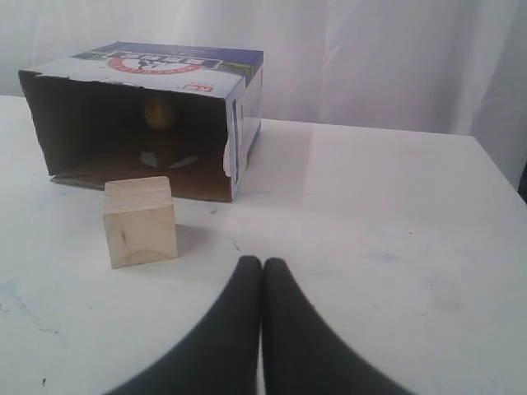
would 0.3 m of forward travel leave the gripper short of the wooden cube near <141, 221>
Answer: no
The wooden cube near <141, 221>, left or right of the fingertips, and how much?
Answer: left by 0.11 m
